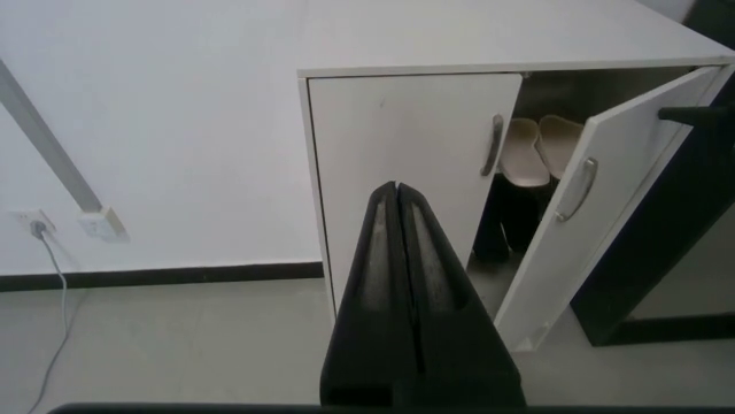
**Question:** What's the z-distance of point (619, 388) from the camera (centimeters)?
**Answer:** about 85.7 cm

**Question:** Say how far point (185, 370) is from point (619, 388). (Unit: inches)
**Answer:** about 39.2 in

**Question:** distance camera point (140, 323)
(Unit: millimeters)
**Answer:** about 945 mm

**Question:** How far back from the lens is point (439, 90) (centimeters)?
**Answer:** about 39.2 cm

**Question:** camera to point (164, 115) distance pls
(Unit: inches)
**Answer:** about 26.8 in

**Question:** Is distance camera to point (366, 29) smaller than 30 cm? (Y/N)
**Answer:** N

